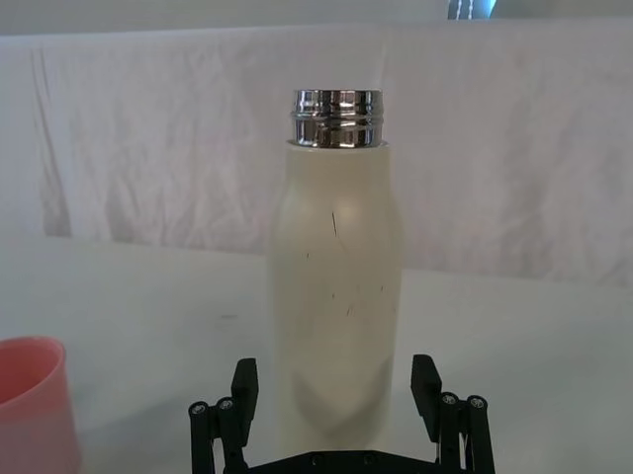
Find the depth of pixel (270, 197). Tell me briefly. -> Depth: 0.599 m.
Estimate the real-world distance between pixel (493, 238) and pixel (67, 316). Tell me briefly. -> Looks like 0.543 m.
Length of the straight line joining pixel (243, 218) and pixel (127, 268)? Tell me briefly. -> I get 0.184 m.
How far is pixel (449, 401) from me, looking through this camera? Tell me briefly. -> Roughly 0.149 m from the viewpoint.
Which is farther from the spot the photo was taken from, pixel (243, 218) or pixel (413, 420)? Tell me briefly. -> pixel (243, 218)
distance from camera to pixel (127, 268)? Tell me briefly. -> 0.539 m from the camera.
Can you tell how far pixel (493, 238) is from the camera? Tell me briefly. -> 0.549 m or so.
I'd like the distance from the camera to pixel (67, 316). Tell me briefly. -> 0.422 m from the camera.
